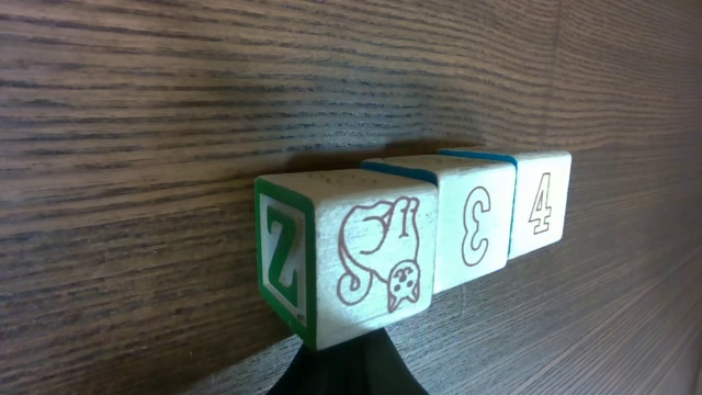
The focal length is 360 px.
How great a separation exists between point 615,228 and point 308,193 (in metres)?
0.234

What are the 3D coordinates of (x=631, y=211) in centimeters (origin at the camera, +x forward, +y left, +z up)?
(23.3, -18.4, -0.8)

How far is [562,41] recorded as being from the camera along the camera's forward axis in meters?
0.152

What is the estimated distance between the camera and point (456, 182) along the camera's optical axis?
7.9 cm

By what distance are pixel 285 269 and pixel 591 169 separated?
18.5 cm

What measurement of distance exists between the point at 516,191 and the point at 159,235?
0.086 meters

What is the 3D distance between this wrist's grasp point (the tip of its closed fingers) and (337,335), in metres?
0.031

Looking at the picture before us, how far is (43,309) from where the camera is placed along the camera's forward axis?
2.59 inches

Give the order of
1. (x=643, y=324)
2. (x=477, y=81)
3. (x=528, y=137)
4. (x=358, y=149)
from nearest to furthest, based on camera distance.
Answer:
1. (x=358, y=149)
2. (x=477, y=81)
3. (x=528, y=137)
4. (x=643, y=324)

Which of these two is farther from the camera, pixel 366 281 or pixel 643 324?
pixel 643 324

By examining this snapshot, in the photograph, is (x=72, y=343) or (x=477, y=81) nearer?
(x=72, y=343)

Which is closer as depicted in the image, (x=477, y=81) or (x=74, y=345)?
(x=74, y=345)

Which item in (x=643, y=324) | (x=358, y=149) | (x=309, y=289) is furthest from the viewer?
(x=643, y=324)

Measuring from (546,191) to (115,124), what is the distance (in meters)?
0.107

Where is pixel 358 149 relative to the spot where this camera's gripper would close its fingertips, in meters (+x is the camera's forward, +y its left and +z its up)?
(0.005, -0.002, 0.047)

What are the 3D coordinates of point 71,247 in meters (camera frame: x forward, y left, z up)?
(0.067, 0.053, -0.009)

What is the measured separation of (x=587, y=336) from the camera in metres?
0.224

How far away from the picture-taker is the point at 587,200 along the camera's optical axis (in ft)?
0.624

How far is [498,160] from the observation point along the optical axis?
0.091 metres

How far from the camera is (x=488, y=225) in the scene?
0.088 metres

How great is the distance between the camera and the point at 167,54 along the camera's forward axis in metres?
0.070

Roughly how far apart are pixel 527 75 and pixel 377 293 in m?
0.117

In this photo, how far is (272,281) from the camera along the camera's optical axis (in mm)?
77

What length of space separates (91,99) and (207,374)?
0.066 m

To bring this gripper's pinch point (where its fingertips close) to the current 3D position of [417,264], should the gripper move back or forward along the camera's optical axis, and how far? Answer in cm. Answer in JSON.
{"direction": "back", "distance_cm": 2.1}

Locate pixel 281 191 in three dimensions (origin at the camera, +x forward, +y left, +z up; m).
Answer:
(0.070, 0.014, 0.001)

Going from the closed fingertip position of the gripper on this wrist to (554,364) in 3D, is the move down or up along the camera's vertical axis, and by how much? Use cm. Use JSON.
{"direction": "down", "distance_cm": 6.1}
